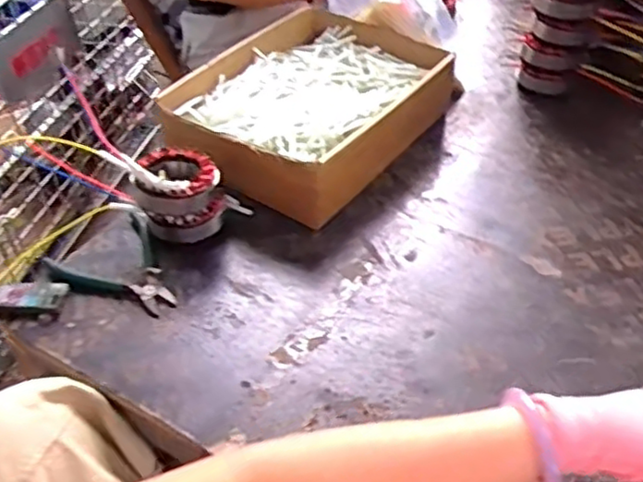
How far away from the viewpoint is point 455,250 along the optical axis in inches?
28.50

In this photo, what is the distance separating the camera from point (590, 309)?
0.661 metres

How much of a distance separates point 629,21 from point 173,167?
66.5cm

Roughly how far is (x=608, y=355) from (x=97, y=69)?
48.53 inches

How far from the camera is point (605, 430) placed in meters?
0.382

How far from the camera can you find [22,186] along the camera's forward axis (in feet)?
4.314

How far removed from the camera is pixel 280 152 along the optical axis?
29.24 inches

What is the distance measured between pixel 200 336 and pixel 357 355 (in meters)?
0.151

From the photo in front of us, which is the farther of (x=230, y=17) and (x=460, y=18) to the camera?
(x=230, y=17)

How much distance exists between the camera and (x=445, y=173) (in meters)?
0.839

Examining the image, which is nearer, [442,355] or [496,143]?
[442,355]

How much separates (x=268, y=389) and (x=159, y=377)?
99 millimetres

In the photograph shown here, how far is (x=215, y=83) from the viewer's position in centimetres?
84.7

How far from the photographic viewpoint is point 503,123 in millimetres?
901

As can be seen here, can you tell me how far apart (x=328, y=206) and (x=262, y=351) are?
7.61 inches

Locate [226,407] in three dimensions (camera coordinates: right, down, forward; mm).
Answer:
(-82, 145, 583)

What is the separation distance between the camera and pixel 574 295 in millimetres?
676

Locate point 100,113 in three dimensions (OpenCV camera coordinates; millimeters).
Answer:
(-495, -286, 1503)

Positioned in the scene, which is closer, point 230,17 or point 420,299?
point 420,299

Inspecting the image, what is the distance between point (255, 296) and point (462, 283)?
0.212 meters

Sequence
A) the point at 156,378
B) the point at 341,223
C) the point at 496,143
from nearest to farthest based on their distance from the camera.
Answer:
the point at 156,378 < the point at 341,223 < the point at 496,143

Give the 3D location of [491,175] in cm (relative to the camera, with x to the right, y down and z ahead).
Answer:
(20.8, -8.0, 82.2)

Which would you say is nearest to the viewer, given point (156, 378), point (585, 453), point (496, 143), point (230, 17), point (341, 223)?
point (585, 453)
